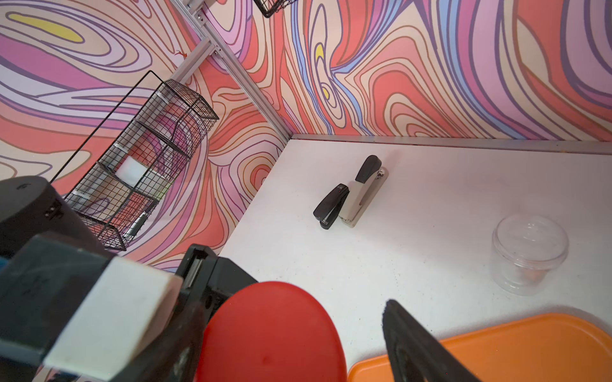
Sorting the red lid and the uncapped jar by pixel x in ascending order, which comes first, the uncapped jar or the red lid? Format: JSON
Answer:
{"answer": "the red lid"}
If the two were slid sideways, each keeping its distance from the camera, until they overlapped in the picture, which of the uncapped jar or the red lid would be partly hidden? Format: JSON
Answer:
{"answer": "the uncapped jar"}
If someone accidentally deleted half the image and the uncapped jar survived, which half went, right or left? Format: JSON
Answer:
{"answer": "left"}
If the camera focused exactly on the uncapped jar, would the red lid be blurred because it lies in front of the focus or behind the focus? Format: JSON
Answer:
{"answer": "in front of the focus"}
